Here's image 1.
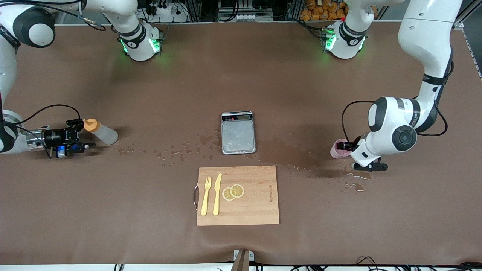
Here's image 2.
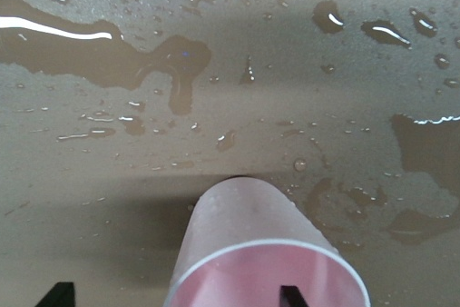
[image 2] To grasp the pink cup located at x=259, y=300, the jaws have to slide right.
